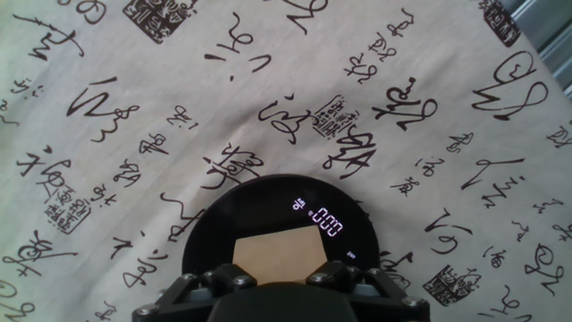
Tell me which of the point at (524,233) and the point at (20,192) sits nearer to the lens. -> point at (20,192)
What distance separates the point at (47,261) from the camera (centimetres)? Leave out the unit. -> 29.9
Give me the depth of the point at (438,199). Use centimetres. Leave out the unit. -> 31.9
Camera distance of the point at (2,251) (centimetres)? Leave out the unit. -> 29.3
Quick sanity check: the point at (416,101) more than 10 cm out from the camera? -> yep
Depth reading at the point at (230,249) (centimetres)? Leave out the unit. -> 29.4
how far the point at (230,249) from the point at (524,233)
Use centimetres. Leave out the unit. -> 24.0
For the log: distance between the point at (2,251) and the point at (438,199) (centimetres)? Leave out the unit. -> 32.9
